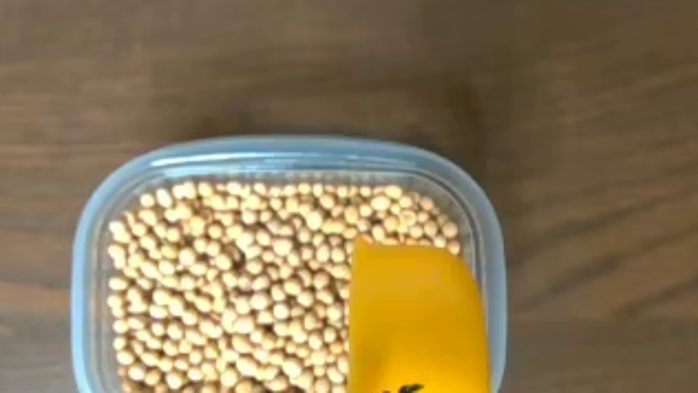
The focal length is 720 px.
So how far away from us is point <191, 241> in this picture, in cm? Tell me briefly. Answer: From where the picture was taken, point <191, 241> is about 28 cm away.
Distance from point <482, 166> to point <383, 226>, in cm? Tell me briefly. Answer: The estimated distance from point <482, 166> to point <383, 226> is 8 cm.
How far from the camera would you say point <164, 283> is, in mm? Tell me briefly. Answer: Point <164, 283> is at a depth of 277 mm.
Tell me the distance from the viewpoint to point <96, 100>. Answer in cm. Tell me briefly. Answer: In this image, the depth of point <96, 100> is roughly 34 cm.
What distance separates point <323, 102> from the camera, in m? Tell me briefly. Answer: In this image, the depth of point <323, 102> is roughly 0.34 m.
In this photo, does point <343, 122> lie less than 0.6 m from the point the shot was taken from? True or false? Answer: True.
